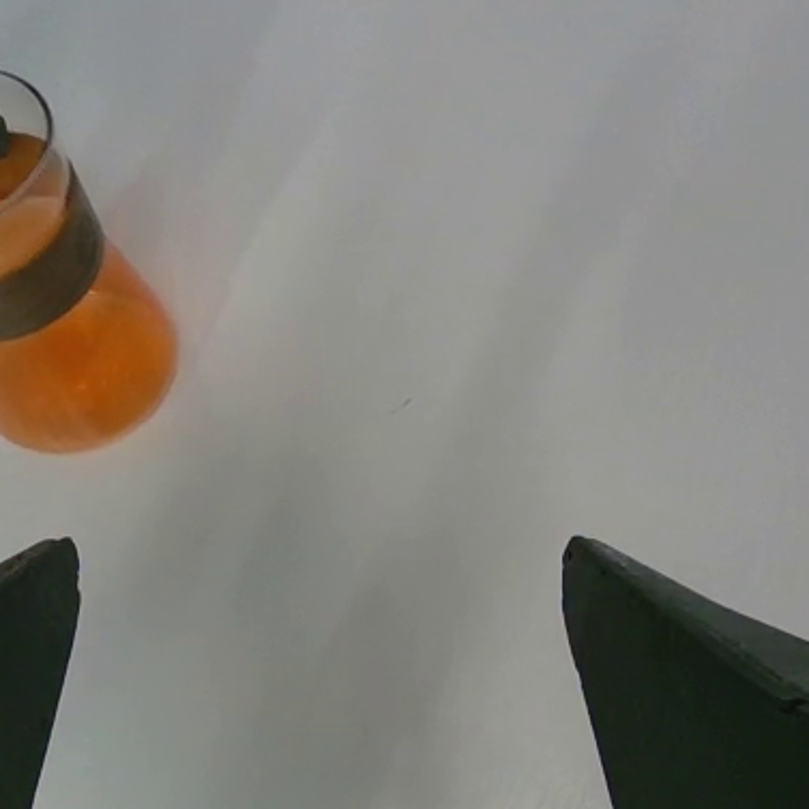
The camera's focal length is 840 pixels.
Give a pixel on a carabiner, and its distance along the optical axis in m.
This photo doesn't show any carabiner.

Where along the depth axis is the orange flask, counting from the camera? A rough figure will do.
0.29m

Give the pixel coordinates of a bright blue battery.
I can't spot any bright blue battery.

